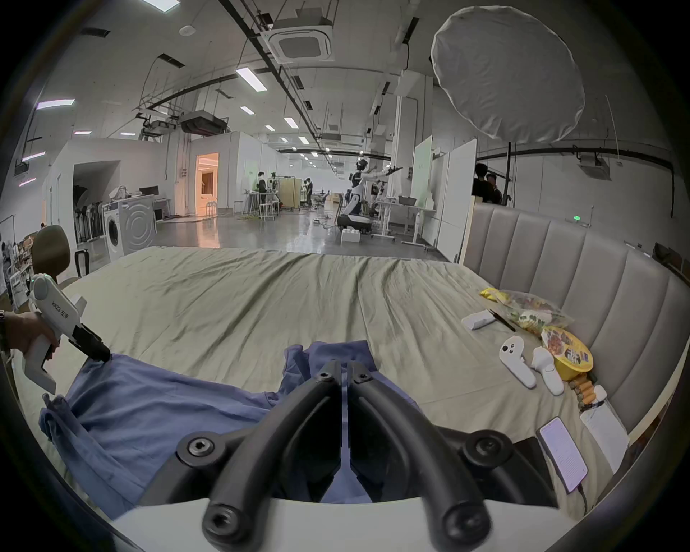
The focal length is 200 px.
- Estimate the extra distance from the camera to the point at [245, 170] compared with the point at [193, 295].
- 551.5 cm.
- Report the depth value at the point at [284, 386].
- 28.0 cm.
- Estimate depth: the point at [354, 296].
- 58.9 cm.
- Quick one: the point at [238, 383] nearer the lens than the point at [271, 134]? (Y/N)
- Y.
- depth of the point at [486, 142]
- 544.2 cm.
